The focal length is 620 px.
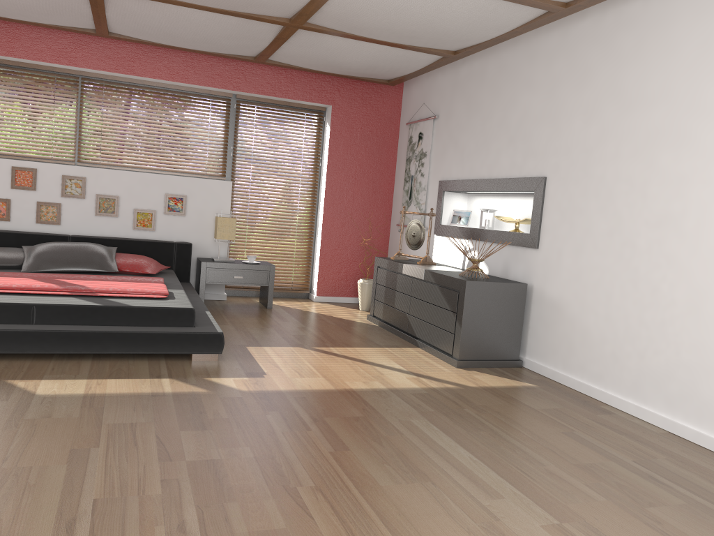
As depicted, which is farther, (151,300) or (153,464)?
(151,300)

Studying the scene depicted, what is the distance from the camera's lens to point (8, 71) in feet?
18.6

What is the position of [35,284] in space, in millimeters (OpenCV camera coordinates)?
(-2071, 106, 3989)

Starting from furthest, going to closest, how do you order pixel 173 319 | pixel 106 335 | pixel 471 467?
pixel 173 319 → pixel 106 335 → pixel 471 467

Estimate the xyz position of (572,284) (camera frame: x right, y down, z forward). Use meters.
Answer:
(1.42, 0.11, 4.06)

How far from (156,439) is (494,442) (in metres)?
1.51

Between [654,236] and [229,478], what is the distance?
2611 millimetres

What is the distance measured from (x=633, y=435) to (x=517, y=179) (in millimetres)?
2158

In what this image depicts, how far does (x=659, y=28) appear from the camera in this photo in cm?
349

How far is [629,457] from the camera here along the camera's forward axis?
284cm

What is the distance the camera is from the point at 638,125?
3.60 meters

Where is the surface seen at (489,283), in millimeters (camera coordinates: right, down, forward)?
(920, 104, 4304)

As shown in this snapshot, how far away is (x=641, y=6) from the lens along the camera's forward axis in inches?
143

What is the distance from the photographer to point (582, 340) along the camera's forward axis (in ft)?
12.9

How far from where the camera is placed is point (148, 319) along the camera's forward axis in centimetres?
384

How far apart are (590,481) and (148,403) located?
6.65 ft

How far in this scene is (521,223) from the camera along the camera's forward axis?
4847mm

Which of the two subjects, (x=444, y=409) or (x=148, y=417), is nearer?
(x=148, y=417)

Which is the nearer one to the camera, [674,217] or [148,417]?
[148,417]

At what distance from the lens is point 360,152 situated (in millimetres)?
6712

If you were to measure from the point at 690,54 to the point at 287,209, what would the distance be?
4321 millimetres

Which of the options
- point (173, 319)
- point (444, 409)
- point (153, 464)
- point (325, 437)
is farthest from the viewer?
point (173, 319)

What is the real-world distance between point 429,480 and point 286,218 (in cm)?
462
